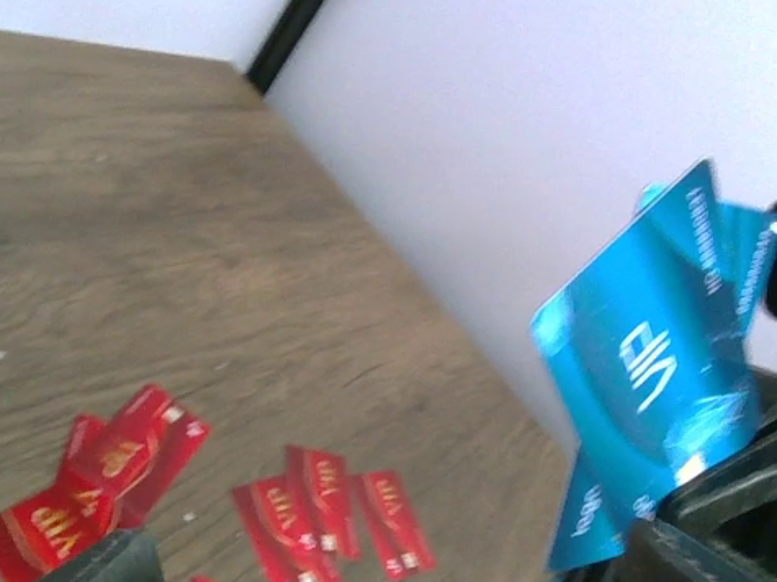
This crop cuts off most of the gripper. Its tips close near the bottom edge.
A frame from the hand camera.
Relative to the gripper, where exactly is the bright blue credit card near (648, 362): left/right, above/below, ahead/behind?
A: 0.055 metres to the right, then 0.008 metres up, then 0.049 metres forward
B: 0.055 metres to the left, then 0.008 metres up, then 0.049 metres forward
A
